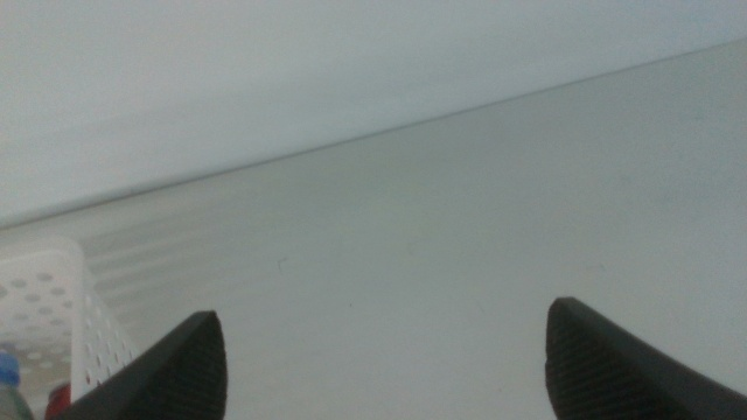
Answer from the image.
[request] Self-check: in my camera frame, up or down to aim at the blue cap near (9, 372)?
[reply] down
[request] Would you say the blue cap near (9, 372) is left or right of the gripper?
[reply] left
[request] How much approach distance remains between the fingertips and the blue cap near (9, 372) (cm)?
[reply] 18.1
